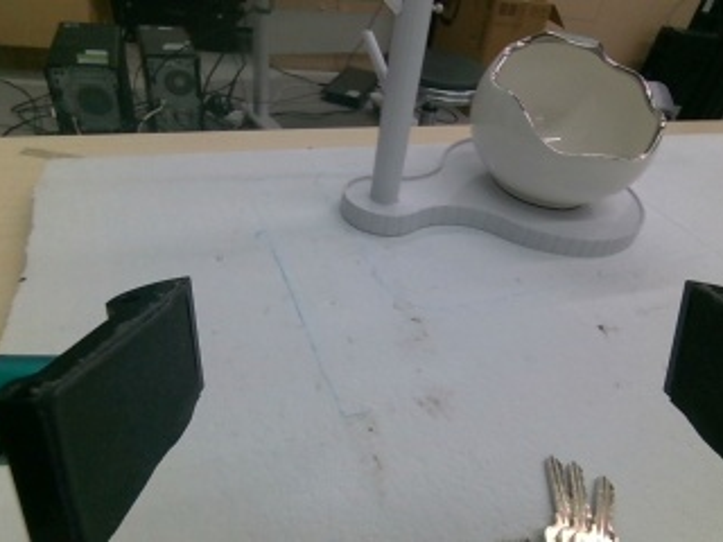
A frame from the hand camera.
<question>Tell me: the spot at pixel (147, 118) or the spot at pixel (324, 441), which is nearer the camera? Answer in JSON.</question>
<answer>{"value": "spot at pixel (324, 441)"}</answer>
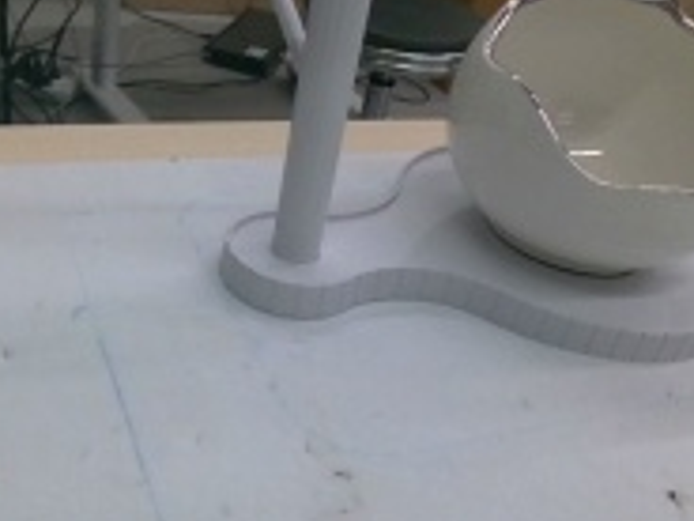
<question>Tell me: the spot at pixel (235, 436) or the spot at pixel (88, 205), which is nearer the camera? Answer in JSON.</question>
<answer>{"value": "spot at pixel (235, 436)"}</answer>
